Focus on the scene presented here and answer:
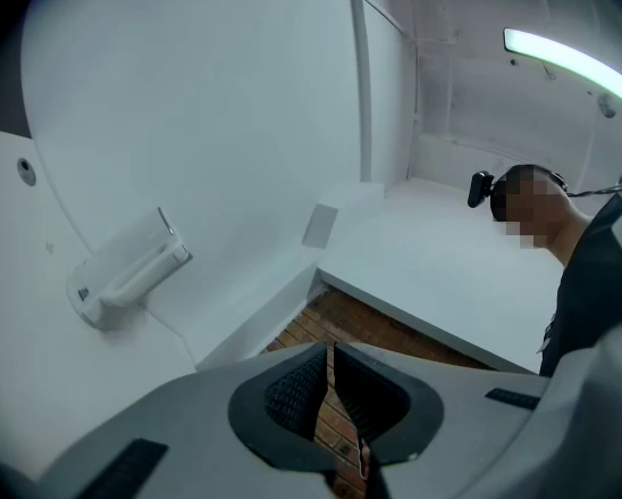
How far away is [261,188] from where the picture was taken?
598 millimetres

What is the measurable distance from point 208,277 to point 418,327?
0.78 metres

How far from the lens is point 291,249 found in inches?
32.03

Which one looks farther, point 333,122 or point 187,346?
point 333,122

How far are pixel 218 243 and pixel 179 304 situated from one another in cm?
24.5

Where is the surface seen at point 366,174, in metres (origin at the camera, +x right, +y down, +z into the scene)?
(0.342, -0.483, 1.017)

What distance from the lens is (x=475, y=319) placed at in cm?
43.1

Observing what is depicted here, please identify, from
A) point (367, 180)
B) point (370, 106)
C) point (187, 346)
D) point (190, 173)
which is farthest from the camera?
point (367, 180)

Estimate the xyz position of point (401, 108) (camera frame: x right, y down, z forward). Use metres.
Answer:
(0.651, -1.083, 0.999)

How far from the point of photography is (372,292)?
0.62m

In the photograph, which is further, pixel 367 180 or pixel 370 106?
pixel 367 180

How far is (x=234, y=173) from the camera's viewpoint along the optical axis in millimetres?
507

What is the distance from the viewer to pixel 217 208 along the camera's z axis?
0.51m

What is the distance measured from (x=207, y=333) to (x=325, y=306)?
49.7 centimetres

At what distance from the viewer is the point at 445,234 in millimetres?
804

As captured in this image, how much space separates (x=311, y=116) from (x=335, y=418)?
1.11 m

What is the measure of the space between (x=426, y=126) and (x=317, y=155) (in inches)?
54.24

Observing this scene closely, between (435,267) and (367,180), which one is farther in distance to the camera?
(367,180)

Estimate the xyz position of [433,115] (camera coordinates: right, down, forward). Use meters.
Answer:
(1.072, -1.255, 1.127)

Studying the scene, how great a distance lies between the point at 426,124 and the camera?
1.22 m

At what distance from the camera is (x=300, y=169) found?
690mm

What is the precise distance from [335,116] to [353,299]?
2.857 ft

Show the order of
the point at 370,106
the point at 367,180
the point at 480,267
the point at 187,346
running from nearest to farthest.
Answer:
the point at 187,346, the point at 480,267, the point at 370,106, the point at 367,180
